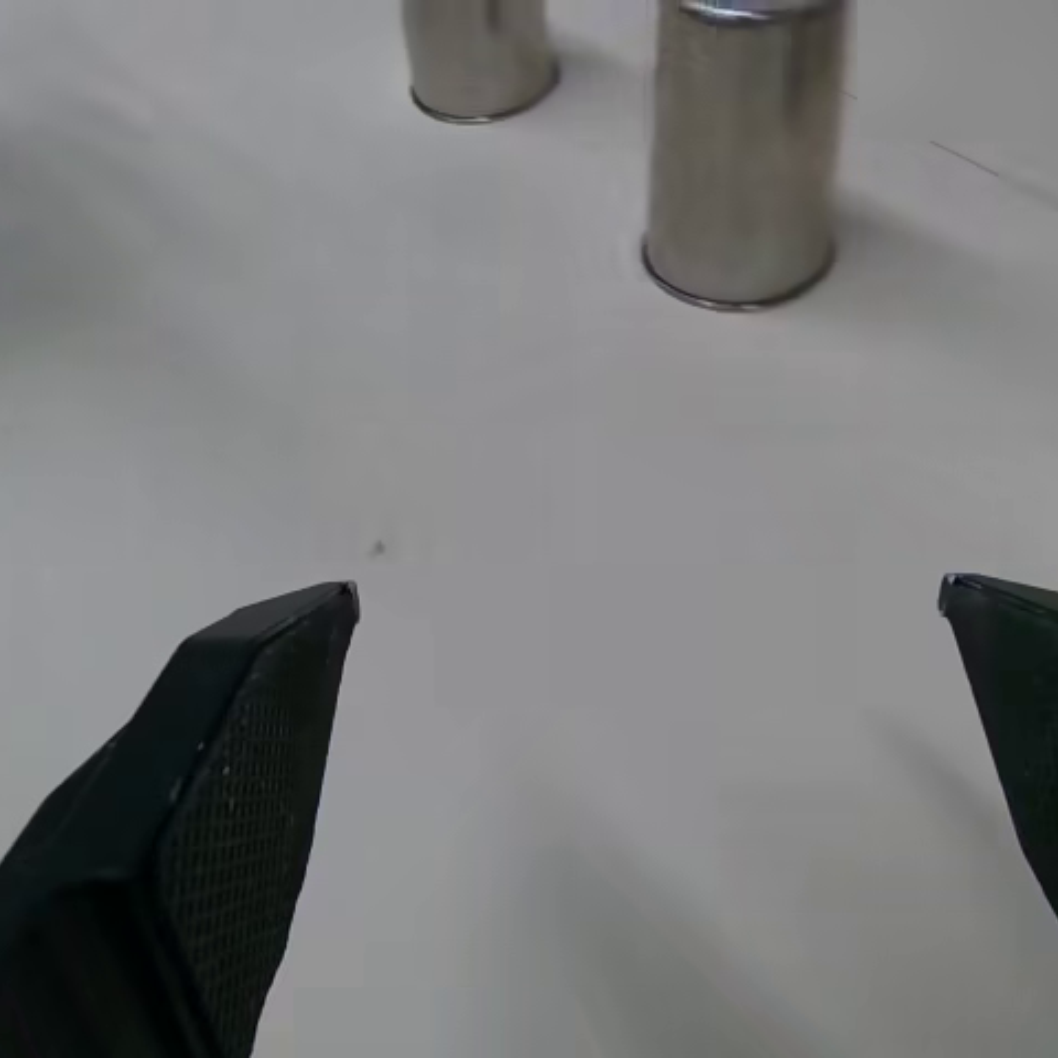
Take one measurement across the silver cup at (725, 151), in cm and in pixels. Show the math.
Physical span ≈ 5.2 cm
Endpoints: (655, 147), (835, 158)
Span in the image = √((835 - 655)² + (158 - 147)²) = 180 px
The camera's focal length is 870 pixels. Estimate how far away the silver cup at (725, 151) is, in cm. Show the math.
Distance = focal length · physical span / span in the image = 870 · 5.2 / 180 = 25.1 cm
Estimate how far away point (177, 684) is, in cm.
7.2
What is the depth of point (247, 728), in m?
0.070
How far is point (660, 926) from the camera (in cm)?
13.0
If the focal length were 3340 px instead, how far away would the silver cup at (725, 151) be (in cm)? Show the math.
Distance = focal length · physical span / span in the image = 3340 · 5.2 / 180 = 96.5 cm
